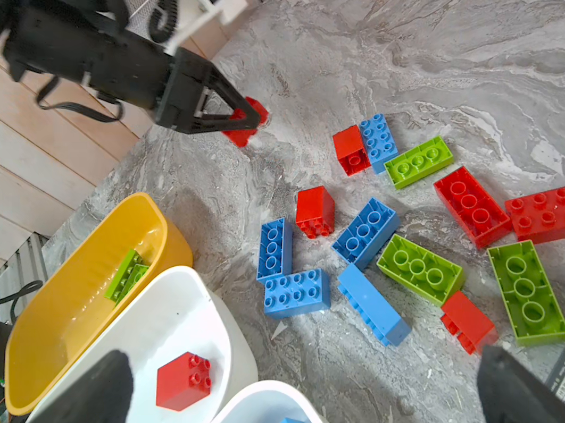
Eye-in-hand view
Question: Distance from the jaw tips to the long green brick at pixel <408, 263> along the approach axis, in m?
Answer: about 0.177 m

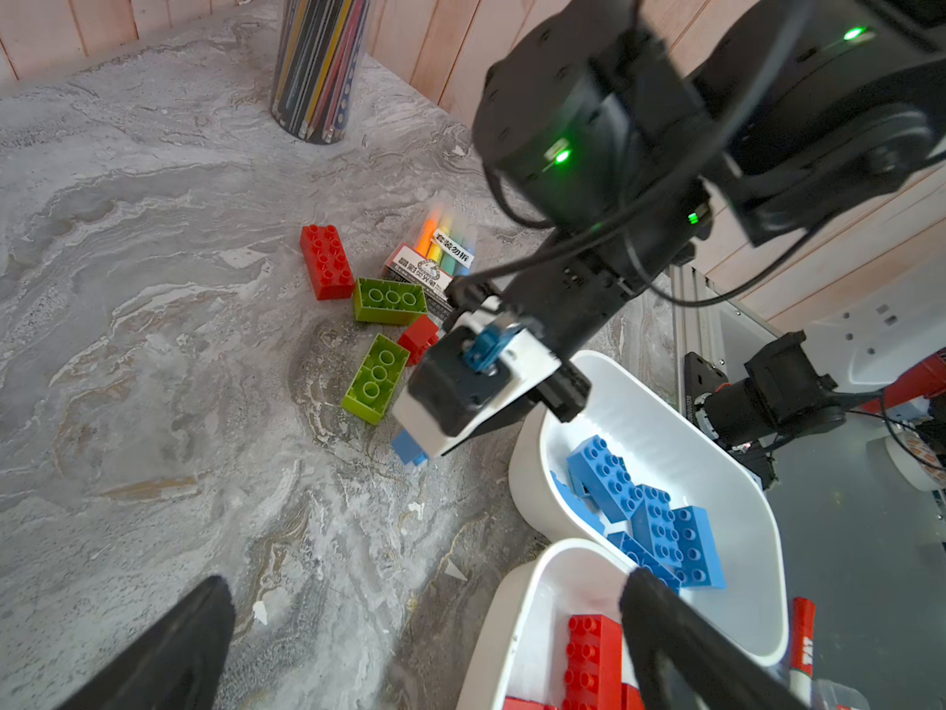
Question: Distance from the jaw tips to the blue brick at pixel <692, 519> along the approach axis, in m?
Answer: about 0.205 m

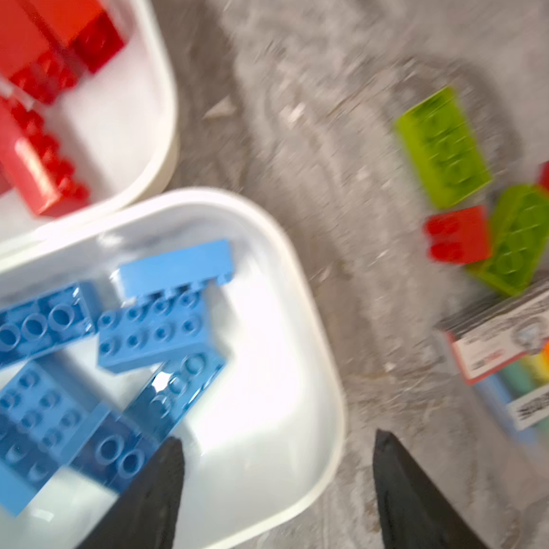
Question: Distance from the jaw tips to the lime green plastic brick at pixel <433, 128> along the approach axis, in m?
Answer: about 0.161 m

